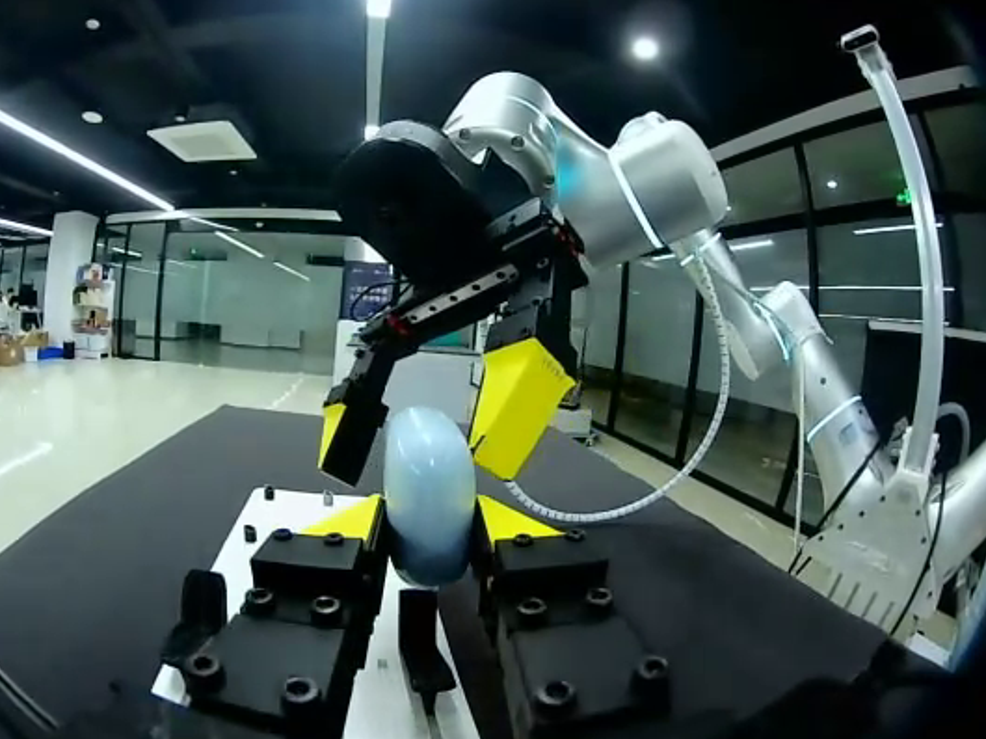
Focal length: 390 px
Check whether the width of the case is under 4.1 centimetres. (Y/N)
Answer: Y
